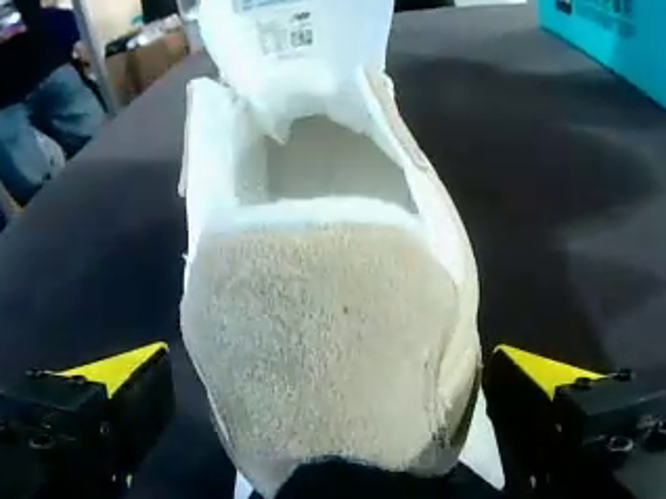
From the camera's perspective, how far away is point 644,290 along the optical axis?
0.181 m

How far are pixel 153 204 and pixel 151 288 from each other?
10.6 centimetres

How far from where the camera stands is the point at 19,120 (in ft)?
2.949

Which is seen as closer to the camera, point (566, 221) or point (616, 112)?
point (566, 221)

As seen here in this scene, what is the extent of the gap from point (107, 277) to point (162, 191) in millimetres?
105

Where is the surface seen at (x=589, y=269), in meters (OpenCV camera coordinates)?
(0.132, 0.014, 0.201)

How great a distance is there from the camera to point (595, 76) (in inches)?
15.28

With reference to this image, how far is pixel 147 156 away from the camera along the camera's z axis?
1.360 feet

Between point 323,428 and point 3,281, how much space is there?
335 millimetres

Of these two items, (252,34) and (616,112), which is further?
(616,112)

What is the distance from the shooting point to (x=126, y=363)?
0.102 metres

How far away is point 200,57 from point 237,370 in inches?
31.50

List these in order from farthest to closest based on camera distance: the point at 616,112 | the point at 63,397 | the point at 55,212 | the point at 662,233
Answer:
the point at 55,212, the point at 616,112, the point at 662,233, the point at 63,397

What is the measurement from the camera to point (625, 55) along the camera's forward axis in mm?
353

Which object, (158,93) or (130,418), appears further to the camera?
(158,93)

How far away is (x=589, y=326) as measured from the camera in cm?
17.6

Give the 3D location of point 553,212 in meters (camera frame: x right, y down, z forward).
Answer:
(0.132, -0.019, 0.241)

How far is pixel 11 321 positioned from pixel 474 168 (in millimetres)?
343

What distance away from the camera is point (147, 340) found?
0.220 metres

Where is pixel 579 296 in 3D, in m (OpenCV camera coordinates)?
(0.119, 0.026, 0.190)

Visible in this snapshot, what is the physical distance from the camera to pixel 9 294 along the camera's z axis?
0.270m

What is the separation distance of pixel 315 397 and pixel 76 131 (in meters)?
1.257

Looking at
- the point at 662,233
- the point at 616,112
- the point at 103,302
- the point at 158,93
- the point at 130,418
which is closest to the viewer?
the point at 130,418
